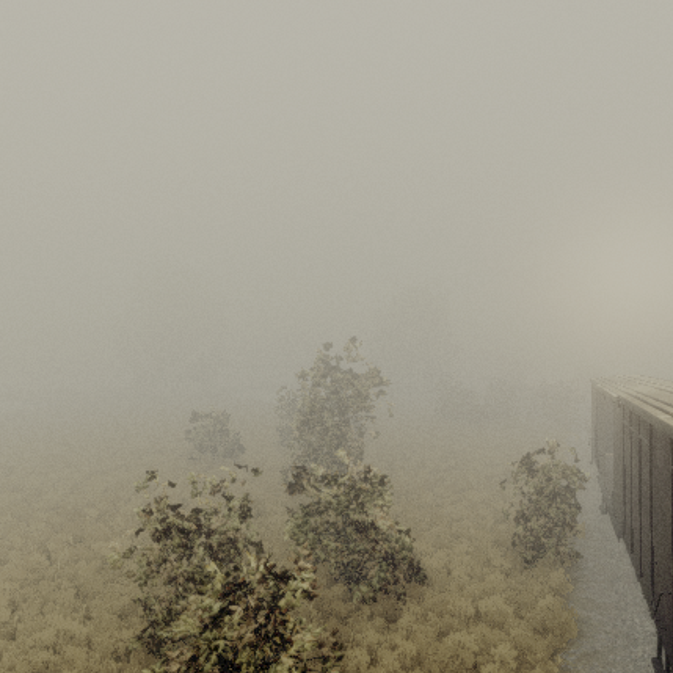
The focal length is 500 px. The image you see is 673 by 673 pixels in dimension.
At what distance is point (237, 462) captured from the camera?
92.3 feet

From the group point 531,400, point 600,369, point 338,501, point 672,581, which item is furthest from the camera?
point 600,369

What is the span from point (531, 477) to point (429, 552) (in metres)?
3.82

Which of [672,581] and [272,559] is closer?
[672,581]

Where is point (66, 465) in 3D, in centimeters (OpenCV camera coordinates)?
(-1412, 674, 2595)

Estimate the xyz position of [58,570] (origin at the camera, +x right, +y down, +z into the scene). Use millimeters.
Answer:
(-7501, 6312, 13451)

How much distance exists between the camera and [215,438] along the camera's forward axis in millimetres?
27841

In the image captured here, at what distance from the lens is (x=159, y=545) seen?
9.01 meters

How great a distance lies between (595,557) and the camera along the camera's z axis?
15.3m

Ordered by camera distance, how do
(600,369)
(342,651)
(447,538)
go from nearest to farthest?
(342,651)
(447,538)
(600,369)

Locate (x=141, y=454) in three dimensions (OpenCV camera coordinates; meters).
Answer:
(-11.29, 6.84, 28.86)

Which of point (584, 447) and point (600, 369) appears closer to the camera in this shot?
point (584, 447)

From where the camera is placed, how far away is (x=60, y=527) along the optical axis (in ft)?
56.6

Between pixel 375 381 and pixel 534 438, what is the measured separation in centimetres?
2387

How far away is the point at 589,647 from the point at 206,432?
20.5 metres

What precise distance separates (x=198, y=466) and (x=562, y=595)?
18424mm

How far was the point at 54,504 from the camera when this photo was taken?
63.2 feet

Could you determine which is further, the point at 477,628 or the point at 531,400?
the point at 531,400
